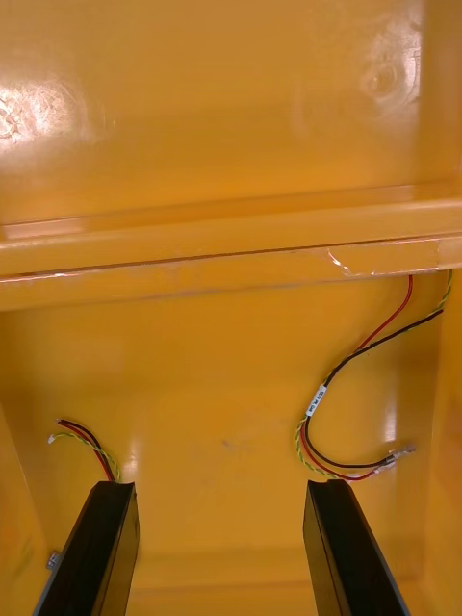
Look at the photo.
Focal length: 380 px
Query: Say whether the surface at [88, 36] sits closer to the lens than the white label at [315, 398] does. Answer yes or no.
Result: Yes
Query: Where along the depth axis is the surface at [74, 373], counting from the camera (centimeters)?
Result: 25.5 cm
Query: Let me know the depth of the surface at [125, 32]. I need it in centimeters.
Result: 19.4 cm
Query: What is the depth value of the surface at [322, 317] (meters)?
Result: 0.242 m
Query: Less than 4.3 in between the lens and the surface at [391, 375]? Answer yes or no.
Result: No
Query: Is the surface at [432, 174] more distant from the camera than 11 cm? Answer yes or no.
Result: Yes
